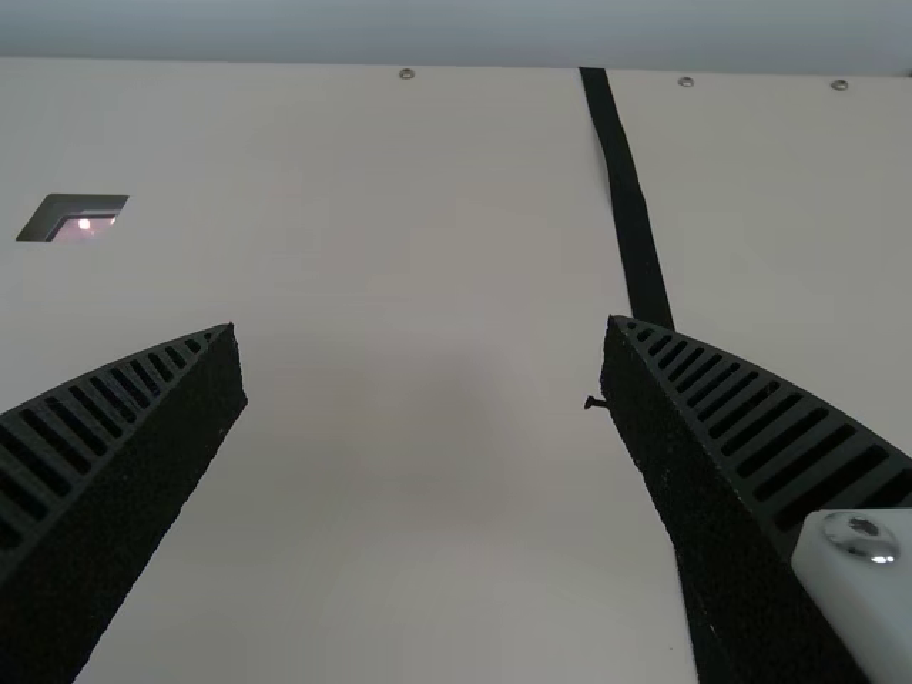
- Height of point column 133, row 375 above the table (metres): 0.189
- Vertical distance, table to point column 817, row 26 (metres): 0.028
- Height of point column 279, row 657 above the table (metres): 0.000
